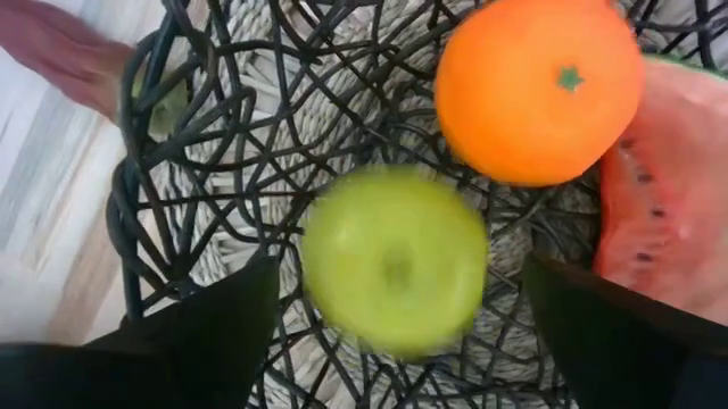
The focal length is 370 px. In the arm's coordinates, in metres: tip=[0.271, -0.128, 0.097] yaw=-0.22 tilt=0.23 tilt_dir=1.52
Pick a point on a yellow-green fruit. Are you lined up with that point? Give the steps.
Yellow-green fruit: at (393, 260)
Where the gripper would land: (398, 252)
Offset right in the image ≈ -0.002 m
Offset up in the image ≈ -0.002 m
Image right, in the arm's axes = (cos(yaw), sin(yaw)) = (cos(-0.22), sin(-0.22)) = (0.976, -0.218)
Image up, in the arm's axes = (-sin(yaw), cos(yaw)) = (0.218, 0.976)
Move = offset right * image right + offset up * image up = -0.002 * (0.976, -0.218) + (-0.002) * (0.218, 0.976) = (-0.002, -0.002) m
Target = tip + move = (0.271, -0.128) + (-0.002, -0.002) = (0.269, -0.130) m
Length of the move = sqrt((-0.002)^2 + (-0.002)^2) = 0.003 m
Lined up (within 0.02 m)? 0.003 < 0.02, so yes
